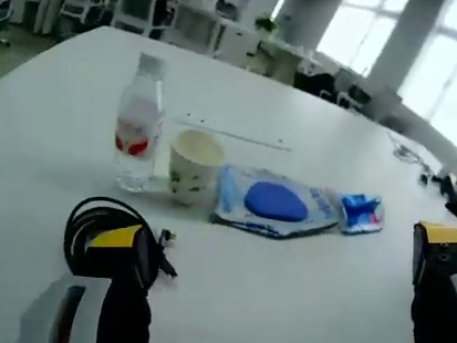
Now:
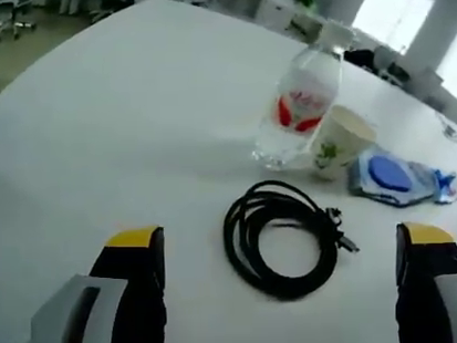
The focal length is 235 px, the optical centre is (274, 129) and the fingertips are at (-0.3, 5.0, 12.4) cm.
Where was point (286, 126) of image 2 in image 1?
[121, 150]
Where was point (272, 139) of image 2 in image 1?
[118, 162]
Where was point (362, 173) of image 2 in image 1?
[227, 199]
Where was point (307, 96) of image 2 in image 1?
[128, 122]
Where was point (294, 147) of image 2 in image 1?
[138, 170]
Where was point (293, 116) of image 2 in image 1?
[123, 141]
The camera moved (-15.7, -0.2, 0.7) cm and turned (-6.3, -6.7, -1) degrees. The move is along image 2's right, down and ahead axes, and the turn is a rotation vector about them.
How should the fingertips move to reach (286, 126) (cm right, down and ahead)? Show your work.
In image 1: (121, 150)
Lens distortion: too large to triangulate
Estimated depth ≈ 23.7 cm
Right of the camera = (x - centre x) · depth / focal length = (286 - 274) · 23.7 / 235 = 1.2 cm
Down from the camera = (y - centre y) · depth / focal length = (126 - 129) · 23.7 / 235 = -0.3 cm
From the fingertips = (right, down, depth) - fingertips = (1.2, -0.3, 23.7) - (-0.3, 5.0, 12.4) = (1.5, -5.3, 11.3) cm
Between the fingers? no
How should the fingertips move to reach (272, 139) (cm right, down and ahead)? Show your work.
In image 1: (118, 162)
Lens distortion: too large to triangulate
Estimated depth ≈ 25.1 cm
Right of the camera ≈ -0.1 cm
Down from the camera ≈ 1.2 cm
From the fingertips = (right, down, depth) - fingertips = (-0.1, 1.2, 25.1) - (-0.3, 5.0, 12.4) = (0.2, -3.8, 12.7) cm
Between the fingers? no
